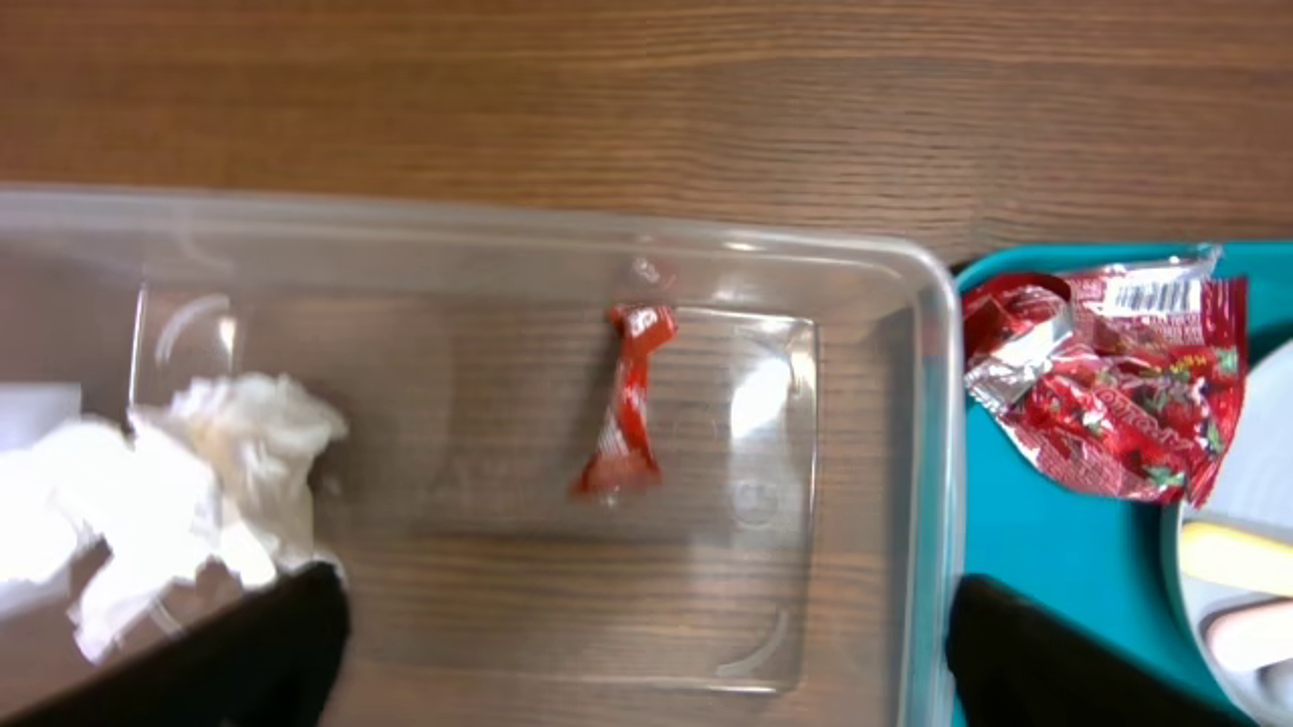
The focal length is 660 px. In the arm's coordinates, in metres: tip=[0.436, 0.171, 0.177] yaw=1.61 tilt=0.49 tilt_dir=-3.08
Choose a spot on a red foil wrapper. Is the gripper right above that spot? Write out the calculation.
Red foil wrapper: at (621, 471)
Spot straight below the gripper: (650, 459)
Offset right in the picture ~ -0.012 m
Offset up in the picture ~ -0.005 m
Picture right, in the arm's axes = (cos(yaw), sin(yaw)) = (cos(1.61), sin(1.61)) = (-0.039, 0.999)
Picture up, in the arm's axes = (-sin(yaw), cos(yaw)) = (-0.999, -0.039)
Move = offset right * picture right + offset up * picture up = -0.012 * (-0.039, 0.999) + (-0.005) * (-0.999, -0.039) = (0.005, -0.012) m
New position = tip + move = (0.436, 0.171) + (0.005, -0.012) = (0.441, 0.159) m
Length of the move = sqrt(0.005**2 + (-0.012)**2) = 0.013 m
Lined up (within 0.02 m)? 0.013 < 0.02, so yes
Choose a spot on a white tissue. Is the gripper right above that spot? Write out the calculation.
White tissue: at (190, 493)
Spot straight below the gripper: (650, 459)
Offset right in the picture ~ -0.156 m
Offset up in the picture ~ -0.007 m
Picture right, in the arm's axes = (cos(yaw), sin(yaw)) = (cos(1.61), sin(1.61)) = (-0.039, 0.999)
Picture up, in the arm's axes = (-sin(yaw), cos(yaw)) = (-0.999, -0.039)
Move = offset right * picture right + offset up * picture up = -0.156 * (-0.039, 0.999) + (-0.007) * (-0.999, -0.039) = (0.013, -0.156) m
New position = tip + move = (0.436, 0.171) + (0.013, -0.156) = (0.449, 0.015) m
Length of the move = sqrt(0.013**2 + (-0.156)**2) = 0.157 m
Lined up (within 0.02 m)? 0.157 >= 0.02, so no
